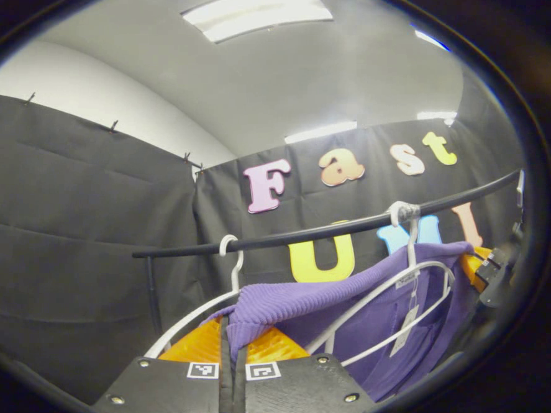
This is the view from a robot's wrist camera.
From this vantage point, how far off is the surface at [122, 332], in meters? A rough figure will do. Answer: About 0.50 meters.
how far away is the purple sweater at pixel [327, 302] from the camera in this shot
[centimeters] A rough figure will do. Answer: About 12 centimeters.
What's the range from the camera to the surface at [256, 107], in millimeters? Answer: About 2143 millimeters.
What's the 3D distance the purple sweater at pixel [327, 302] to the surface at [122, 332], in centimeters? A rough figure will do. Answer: About 95 centimeters.
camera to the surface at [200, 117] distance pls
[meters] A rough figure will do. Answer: About 2.11 meters.
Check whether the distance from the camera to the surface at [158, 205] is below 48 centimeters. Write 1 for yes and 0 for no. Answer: 0
